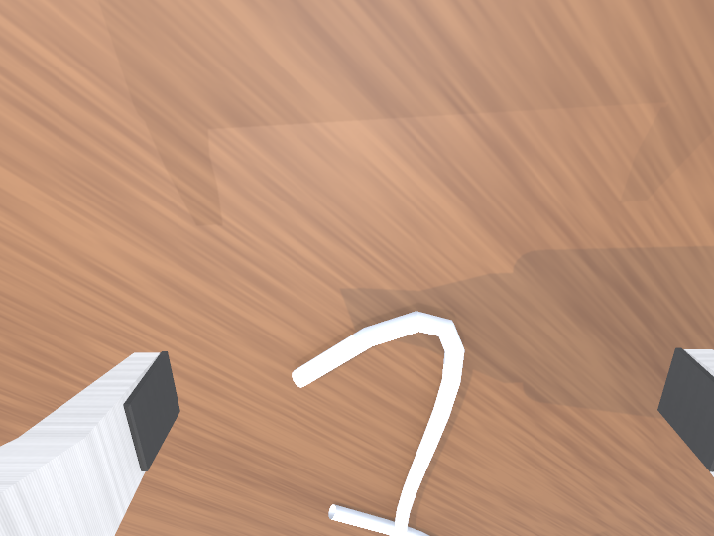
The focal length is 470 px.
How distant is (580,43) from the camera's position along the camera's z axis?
0.104 meters

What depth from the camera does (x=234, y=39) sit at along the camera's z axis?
101 millimetres

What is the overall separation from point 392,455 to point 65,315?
141 mm

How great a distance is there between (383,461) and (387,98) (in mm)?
161

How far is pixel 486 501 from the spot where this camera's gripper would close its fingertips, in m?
0.173

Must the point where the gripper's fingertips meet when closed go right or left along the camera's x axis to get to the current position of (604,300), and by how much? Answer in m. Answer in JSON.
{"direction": "right", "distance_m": 0.068}

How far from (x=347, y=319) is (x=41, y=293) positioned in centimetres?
9.5

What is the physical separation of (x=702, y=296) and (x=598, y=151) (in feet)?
0.238

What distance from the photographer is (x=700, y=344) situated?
0.168 m

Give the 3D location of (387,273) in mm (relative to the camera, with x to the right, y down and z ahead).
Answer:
(9, 2, 143)

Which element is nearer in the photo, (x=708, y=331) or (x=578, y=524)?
(x=708, y=331)

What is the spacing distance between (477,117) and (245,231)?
0.069 meters

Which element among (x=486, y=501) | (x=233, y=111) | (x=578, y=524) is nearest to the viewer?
(x=233, y=111)

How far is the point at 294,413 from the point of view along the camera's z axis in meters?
0.186

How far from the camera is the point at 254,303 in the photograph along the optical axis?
0.149 metres

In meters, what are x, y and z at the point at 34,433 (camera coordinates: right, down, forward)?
(-0.052, 0.026, 0.075)

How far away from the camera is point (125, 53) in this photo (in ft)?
0.336

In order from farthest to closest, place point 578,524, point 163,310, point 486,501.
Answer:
point 578,524 → point 486,501 → point 163,310

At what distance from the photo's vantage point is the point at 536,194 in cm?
12.8

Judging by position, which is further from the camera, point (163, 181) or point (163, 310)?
point (163, 310)

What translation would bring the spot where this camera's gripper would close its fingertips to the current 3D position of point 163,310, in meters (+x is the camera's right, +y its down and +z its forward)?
(-0.075, -0.011, 0.047)

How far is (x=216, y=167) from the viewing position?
0.393 feet

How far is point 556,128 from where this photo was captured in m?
0.116

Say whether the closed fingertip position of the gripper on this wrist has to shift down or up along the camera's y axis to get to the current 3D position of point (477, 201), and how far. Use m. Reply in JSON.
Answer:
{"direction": "up", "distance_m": 0.043}

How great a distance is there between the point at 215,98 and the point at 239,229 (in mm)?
37

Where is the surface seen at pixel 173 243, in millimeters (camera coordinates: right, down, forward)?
(-53, -7, 134)
